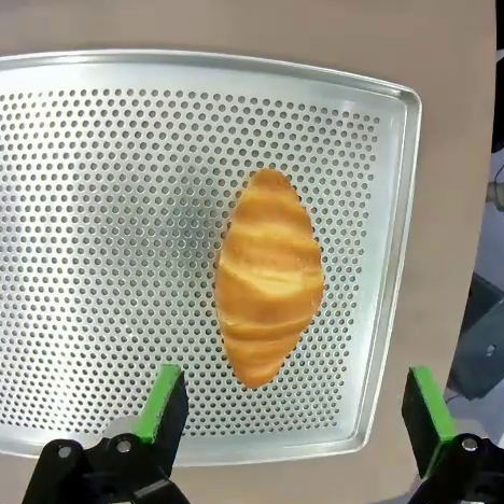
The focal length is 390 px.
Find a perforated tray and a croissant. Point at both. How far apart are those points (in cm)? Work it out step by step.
Perforated tray: pixel (78, 163), depth ≈ 22.0 cm
Croissant: pixel (267, 276), depth ≈ 22.2 cm
Gap across the image ≈ 14.4 cm
Depth gap = 22.2 - 22.0 = 0.2 cm
Straight-line distance = sqrt(gap across the image^2 + depth gap^2) = sqrt(14.4^2 + 0.2^2) = 14.4 cm
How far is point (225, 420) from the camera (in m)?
0.29
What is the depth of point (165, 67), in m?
0.22
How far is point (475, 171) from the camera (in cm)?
29.6
